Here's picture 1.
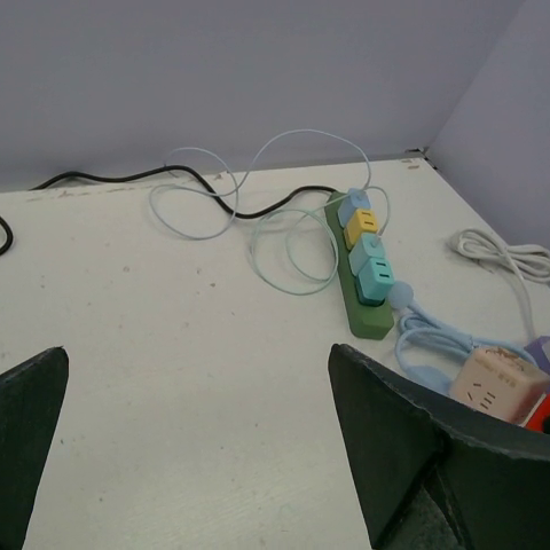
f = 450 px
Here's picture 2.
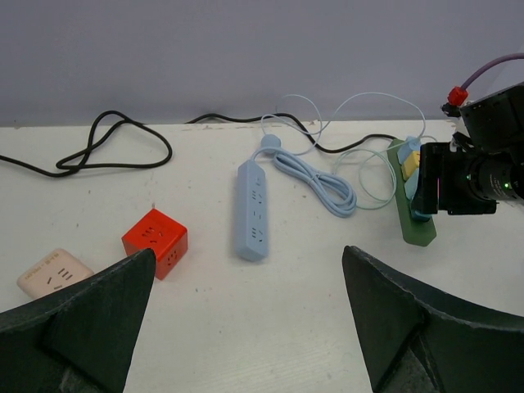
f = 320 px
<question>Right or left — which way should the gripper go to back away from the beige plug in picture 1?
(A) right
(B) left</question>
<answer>B</answer>
